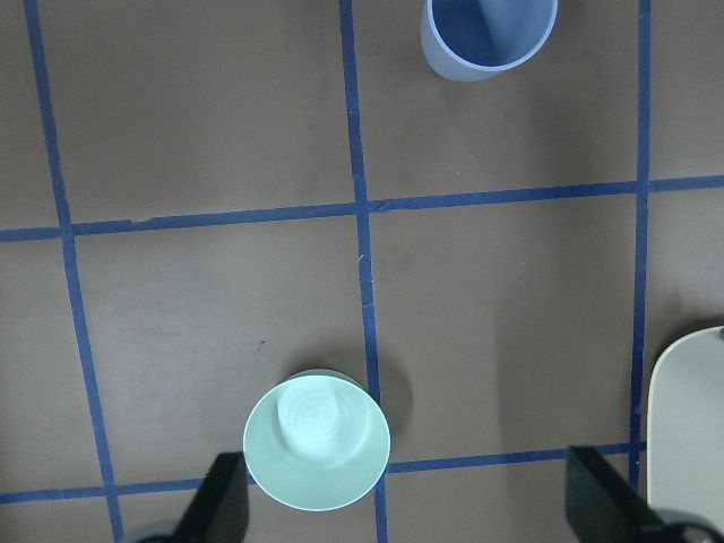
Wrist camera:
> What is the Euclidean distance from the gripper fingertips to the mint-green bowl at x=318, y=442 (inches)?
13.0 inches
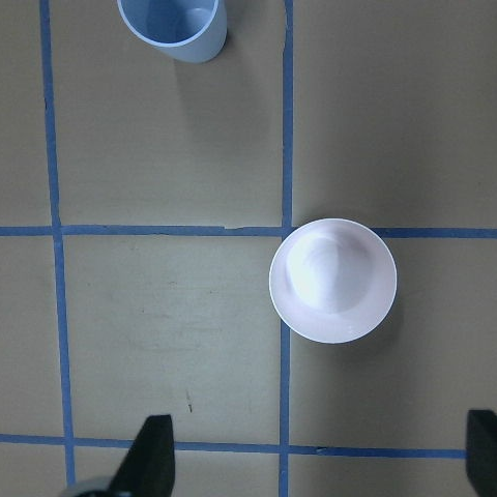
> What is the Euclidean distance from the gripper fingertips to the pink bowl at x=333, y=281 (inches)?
13.1 inches
